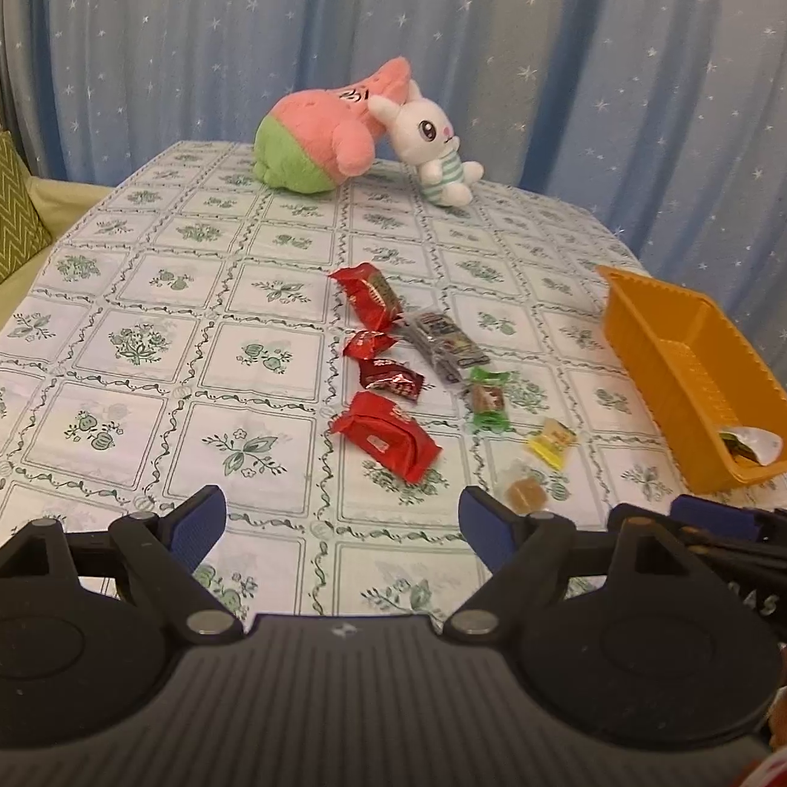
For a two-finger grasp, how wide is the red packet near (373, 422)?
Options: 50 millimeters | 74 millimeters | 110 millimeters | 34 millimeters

34 millimeters

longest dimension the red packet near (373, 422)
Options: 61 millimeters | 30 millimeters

61 millimeters

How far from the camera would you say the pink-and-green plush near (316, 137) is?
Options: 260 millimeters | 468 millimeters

468 millimeters

